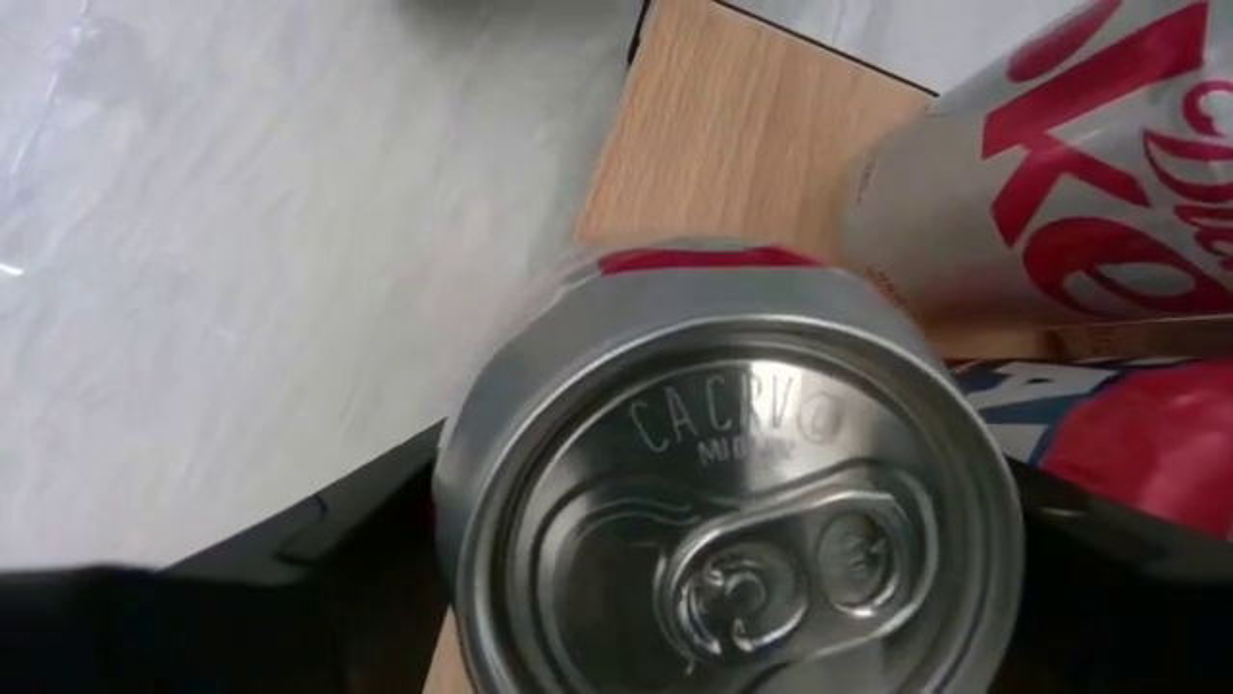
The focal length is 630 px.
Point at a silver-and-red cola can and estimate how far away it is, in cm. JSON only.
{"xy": [729, 521], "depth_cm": 6.4}
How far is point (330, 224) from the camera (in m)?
0.217
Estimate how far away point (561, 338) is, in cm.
7.0
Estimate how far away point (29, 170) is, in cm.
20.6
